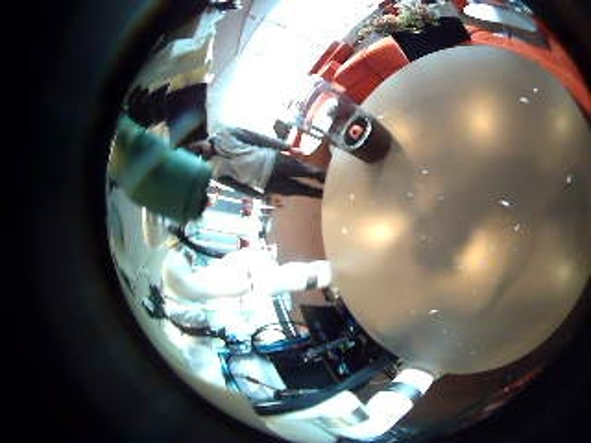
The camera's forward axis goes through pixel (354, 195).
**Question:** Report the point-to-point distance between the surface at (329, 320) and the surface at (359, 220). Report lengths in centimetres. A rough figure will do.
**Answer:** The surface at (329, 320) and the surface at (359, 220) sit about 43 centimeters from each other.

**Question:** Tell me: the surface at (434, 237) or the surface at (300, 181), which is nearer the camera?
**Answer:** Of the surface at (300, 181) and the surface at (434, 237), the one nearer the lens is the surface at (434, 237).

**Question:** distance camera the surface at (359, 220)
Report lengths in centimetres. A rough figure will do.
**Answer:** From the lens, the surface at (359, 220) is about 39 centimeters away.

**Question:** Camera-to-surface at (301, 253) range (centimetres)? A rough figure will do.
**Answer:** Relative to the camera, the surface at (301, 253) sits at a depth of 213 centimeters.

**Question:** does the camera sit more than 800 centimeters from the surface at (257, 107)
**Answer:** No.

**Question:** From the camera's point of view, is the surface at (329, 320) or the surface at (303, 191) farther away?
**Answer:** Of the surface at (303, 191) and the surface at (329, 320), the camera is farther from the surface at (303, 191).

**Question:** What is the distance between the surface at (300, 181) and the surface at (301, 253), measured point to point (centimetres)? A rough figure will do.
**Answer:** The surface at (301, 253) lies at a distance from the surface at (300, 181) of about 142 centimeters.

